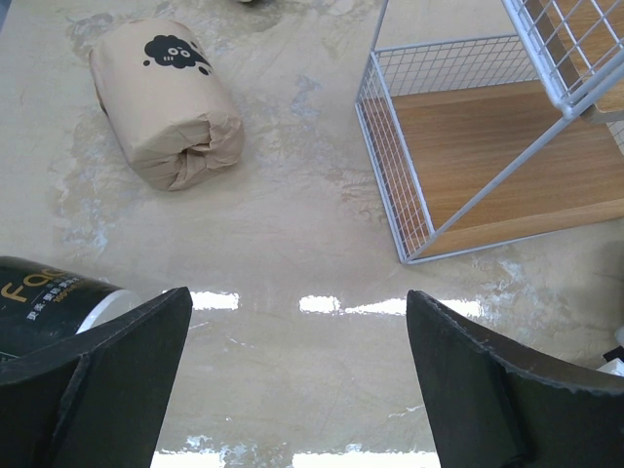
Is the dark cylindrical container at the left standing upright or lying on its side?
The dark cylindrical container is lying on its side.
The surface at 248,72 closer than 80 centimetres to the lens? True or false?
true
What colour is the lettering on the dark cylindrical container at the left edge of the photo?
The large lettering on the container is gold.
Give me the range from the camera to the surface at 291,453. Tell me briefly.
From the viewpoint of this photo, the surface at 291,453 is 32.1 centimetres away.
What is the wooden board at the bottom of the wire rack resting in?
The wooden board is resting inside a metal wire frame.
